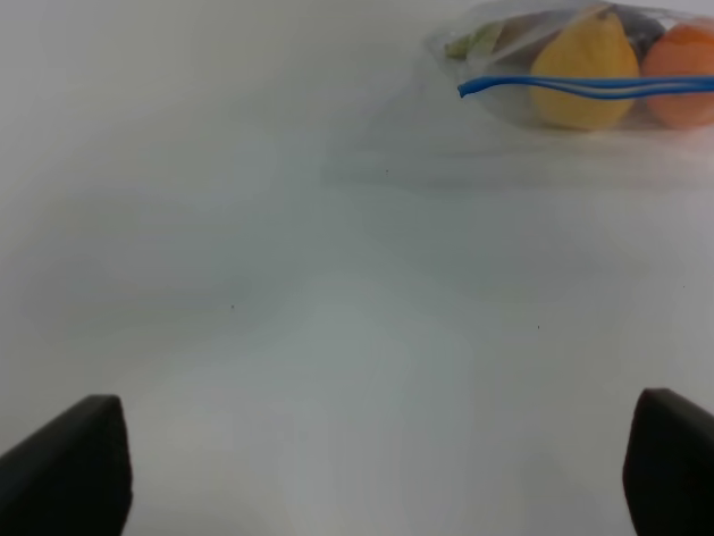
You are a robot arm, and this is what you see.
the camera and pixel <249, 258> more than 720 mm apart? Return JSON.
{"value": false}
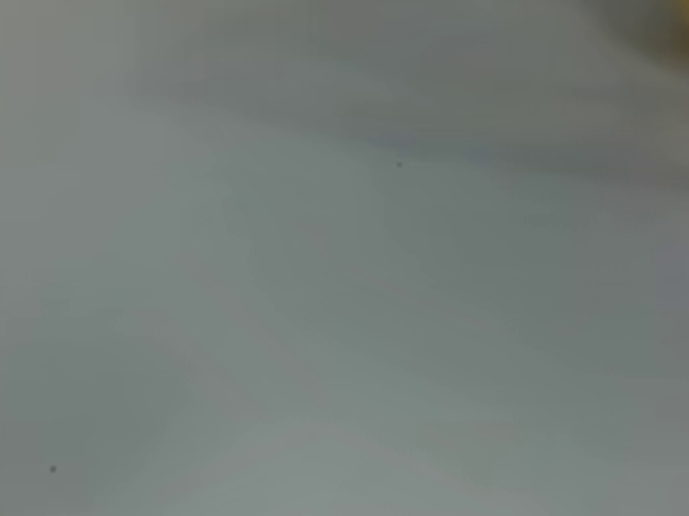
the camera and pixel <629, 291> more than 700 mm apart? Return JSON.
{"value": false}
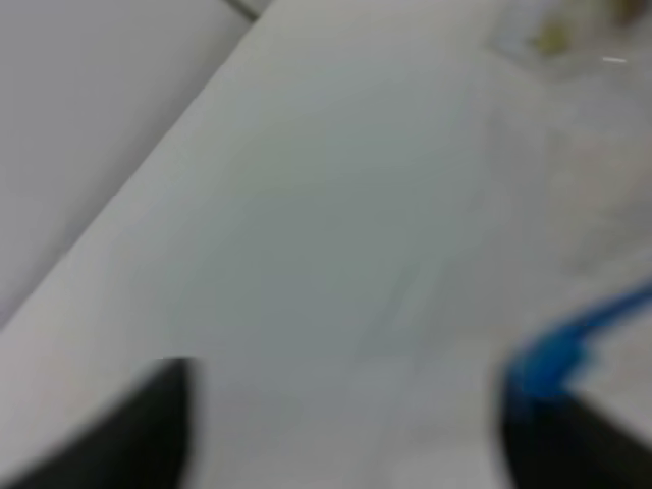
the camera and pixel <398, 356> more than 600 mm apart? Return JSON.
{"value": false}
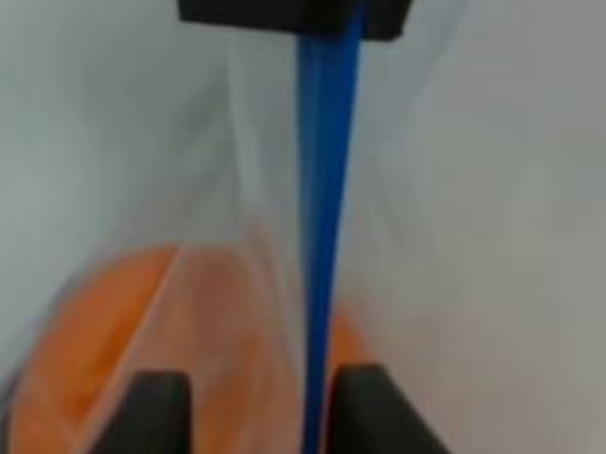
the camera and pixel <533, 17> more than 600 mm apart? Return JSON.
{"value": false}
